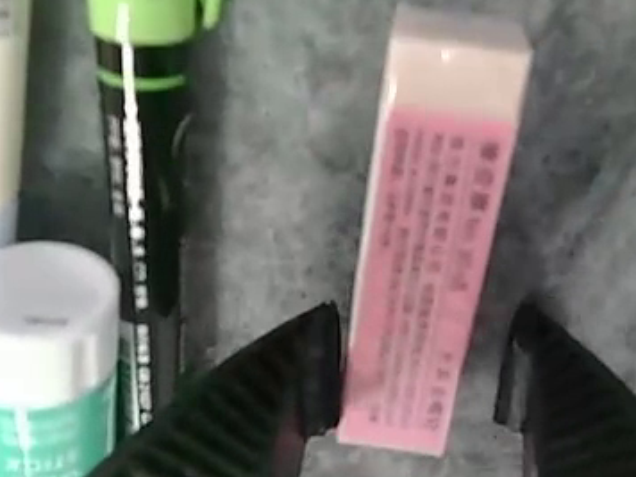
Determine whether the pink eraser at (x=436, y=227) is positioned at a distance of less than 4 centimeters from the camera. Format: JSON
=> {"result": false}
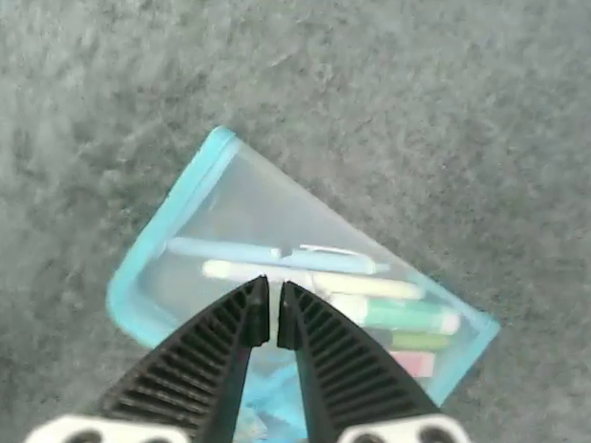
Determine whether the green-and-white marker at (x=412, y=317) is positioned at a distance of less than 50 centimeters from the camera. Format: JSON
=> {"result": true}
